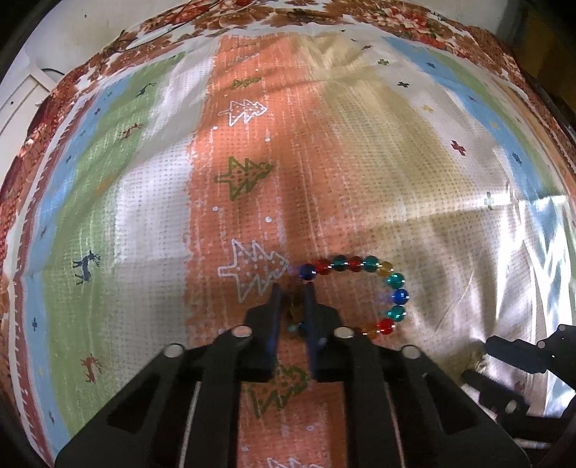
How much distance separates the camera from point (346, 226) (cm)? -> 13.0 cm
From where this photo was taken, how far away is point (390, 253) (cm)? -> 12.2 cm
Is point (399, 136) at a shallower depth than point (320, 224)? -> No
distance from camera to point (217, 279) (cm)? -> 12.1 cm
